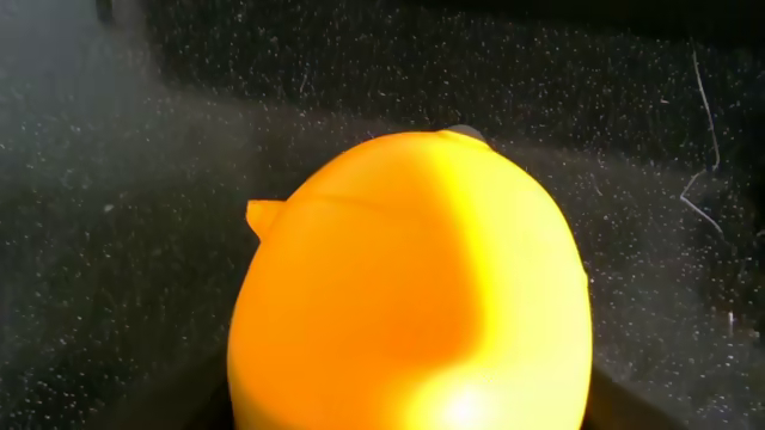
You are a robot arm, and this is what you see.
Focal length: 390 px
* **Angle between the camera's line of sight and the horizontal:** 69 degrees
